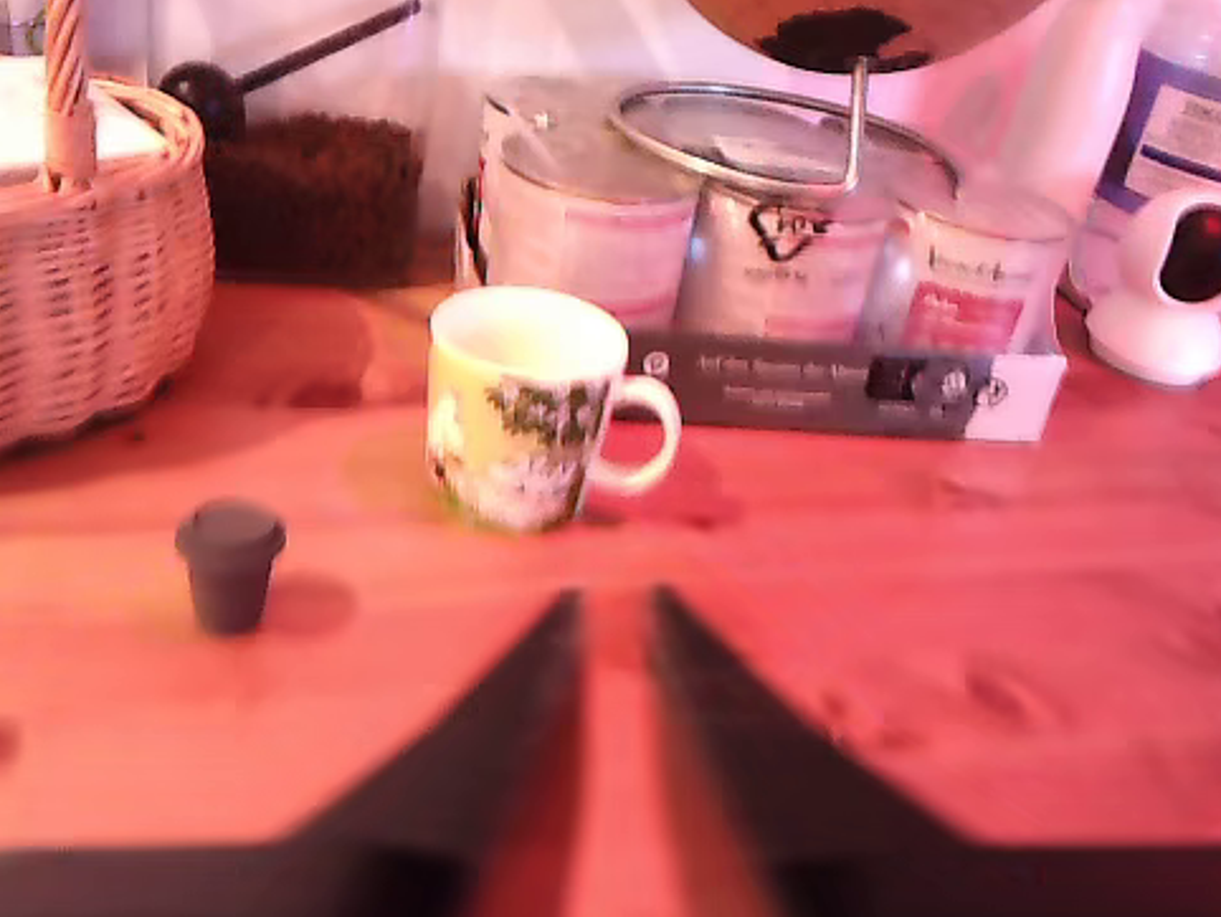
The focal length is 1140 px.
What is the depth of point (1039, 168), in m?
0.752
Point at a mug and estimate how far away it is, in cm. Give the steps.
Position in the image: (512, 436)
Edge pixels: (430, 405), (678, 412)
Size in the image = √((678 − 430)² + (412 − 405)²) = 248 px
Actual size ≈ 10.1 cm
Depth = focal length × actual size ÷ size in the image = 1140 × 10.1 ÷ 248 = 46.4 cm
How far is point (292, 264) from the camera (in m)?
0.648
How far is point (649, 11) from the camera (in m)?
0.735
